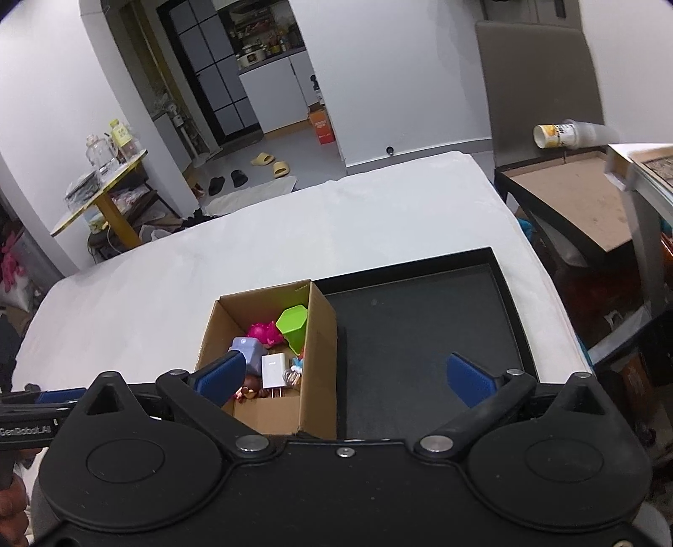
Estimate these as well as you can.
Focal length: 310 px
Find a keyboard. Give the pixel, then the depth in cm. I'd need a view that shows the keyboard, and this one doesn't.
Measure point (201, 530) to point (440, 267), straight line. ~43.2 cm
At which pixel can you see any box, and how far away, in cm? (319, 378), 31.0 cm
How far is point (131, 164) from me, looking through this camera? ~84.4 cm
